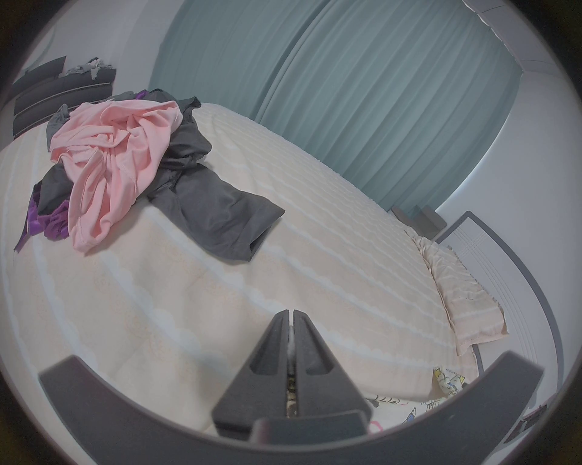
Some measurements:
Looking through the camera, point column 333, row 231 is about 14.0 inches away.
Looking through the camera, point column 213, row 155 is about 12.7 inches away.
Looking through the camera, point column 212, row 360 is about 3.9 inches away.
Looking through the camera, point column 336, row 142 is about 41.9 inches away.
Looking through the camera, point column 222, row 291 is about 5.7 inches away.
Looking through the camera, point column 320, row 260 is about 10.2 inches away.
